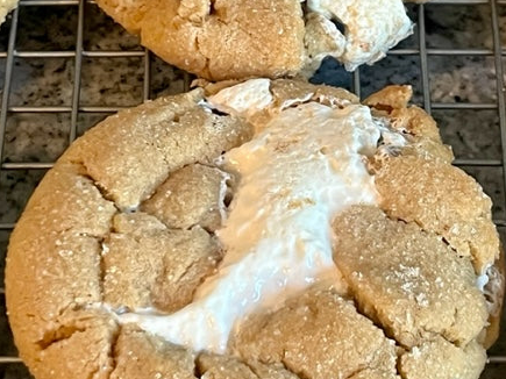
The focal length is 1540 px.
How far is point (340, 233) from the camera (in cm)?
26.1
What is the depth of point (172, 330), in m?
0.251
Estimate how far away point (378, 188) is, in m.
0.267
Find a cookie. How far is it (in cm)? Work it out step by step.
Position in the image: (257, 281)
Endpoints: (6, 295), (498, 267)
Span in the image = √((498 - 6)² + (295 - 267)²) = 493 px
Physical span ≈ 8.2 cm
Depth = focal length · physical span / span in the image = 1540 · 8.2 / 493 = 25.6 cm
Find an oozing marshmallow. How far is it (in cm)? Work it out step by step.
Position in the image: (276, 212)
Endpoints: (197, 349), (348, 105)
Span in the image = √((348 - 197)² + (349 - 105)²) = 287 px
Physical span ≈ 4.9 cm
Depth = focal length · physical span / span in the image = 1540 · 4.9 / 287 = 26.3 cm
